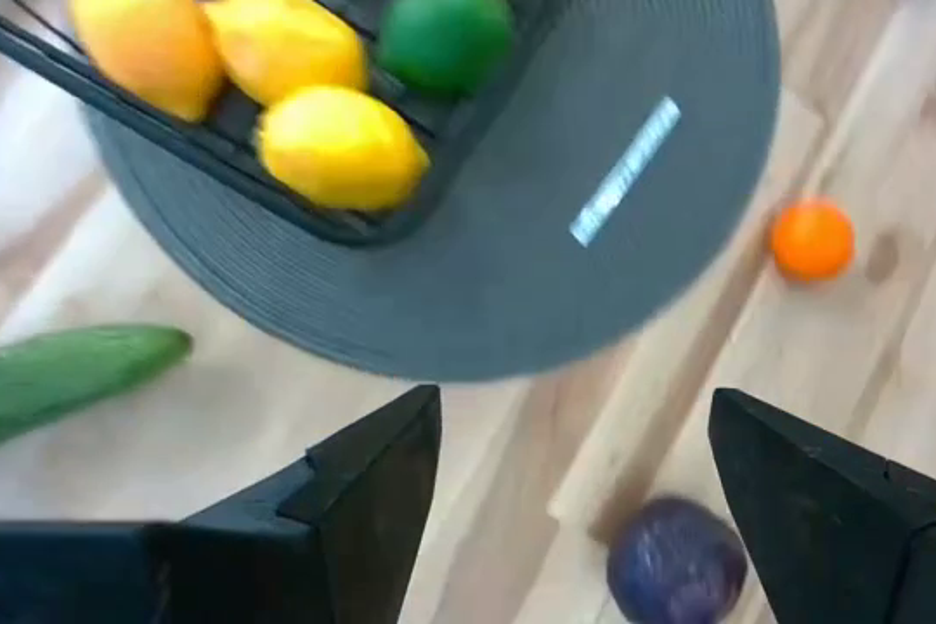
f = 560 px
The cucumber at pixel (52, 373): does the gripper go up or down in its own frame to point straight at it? Down.
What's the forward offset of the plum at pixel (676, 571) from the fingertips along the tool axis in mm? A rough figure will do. ~97 mm.
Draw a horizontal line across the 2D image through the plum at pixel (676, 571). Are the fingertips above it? Yes.
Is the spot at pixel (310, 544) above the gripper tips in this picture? No.
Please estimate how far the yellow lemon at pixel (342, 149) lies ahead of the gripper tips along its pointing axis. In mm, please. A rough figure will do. ~148 mm.
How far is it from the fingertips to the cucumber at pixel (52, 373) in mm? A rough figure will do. ~236 mm.
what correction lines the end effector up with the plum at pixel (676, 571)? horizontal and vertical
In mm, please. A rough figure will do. 52 mm right and 134 mm down.
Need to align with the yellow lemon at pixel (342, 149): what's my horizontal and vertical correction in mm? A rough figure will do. 92 mm left and 41 mm up.
